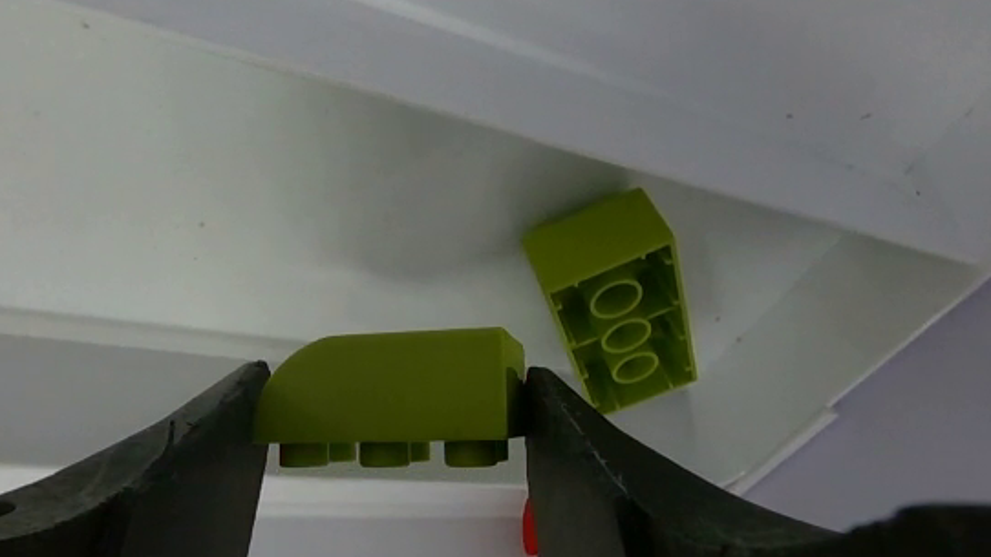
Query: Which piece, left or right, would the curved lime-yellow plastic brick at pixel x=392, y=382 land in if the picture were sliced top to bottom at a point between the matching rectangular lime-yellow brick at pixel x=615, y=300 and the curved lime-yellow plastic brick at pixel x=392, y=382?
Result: left
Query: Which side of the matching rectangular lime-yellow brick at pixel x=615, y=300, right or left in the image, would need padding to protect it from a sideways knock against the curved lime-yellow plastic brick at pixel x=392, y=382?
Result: left
